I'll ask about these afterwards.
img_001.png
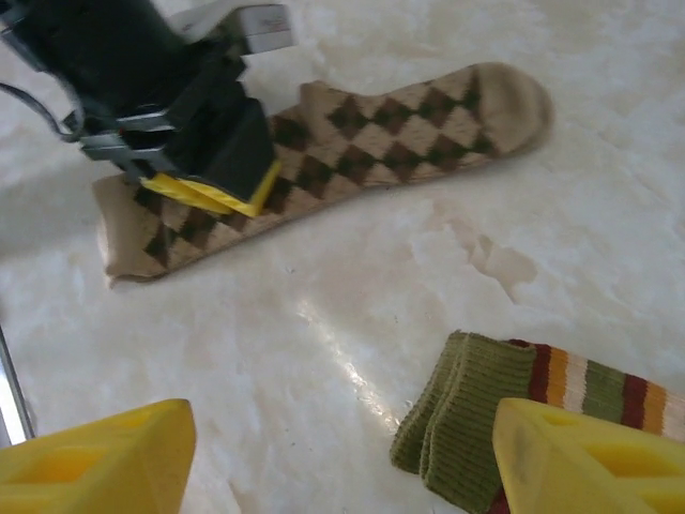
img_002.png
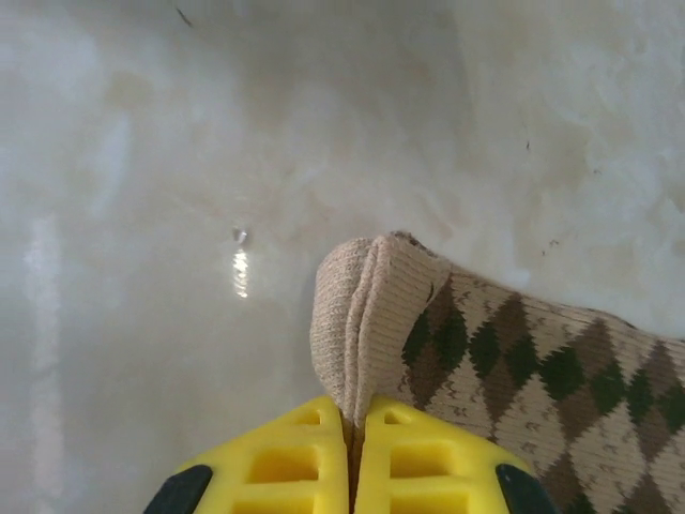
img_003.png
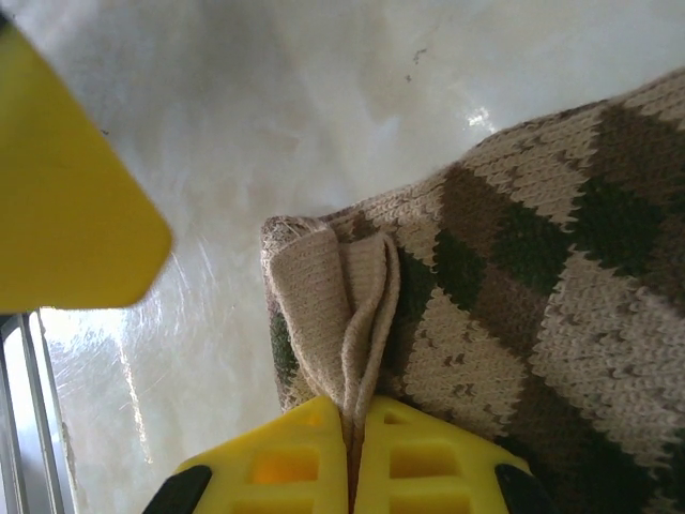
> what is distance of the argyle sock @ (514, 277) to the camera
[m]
0.075 meters
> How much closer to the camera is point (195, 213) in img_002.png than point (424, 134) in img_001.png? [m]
0.166 meters
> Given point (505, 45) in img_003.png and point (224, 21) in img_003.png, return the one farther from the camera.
point (224, 21) in img_003.png
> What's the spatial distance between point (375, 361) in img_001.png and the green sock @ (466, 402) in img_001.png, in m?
0.055 meters
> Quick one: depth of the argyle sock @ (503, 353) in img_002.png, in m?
0.127 meters
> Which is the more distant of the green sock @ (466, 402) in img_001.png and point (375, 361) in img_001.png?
point (375, 361) in img_001.png
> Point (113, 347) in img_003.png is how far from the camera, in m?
0.161 meters
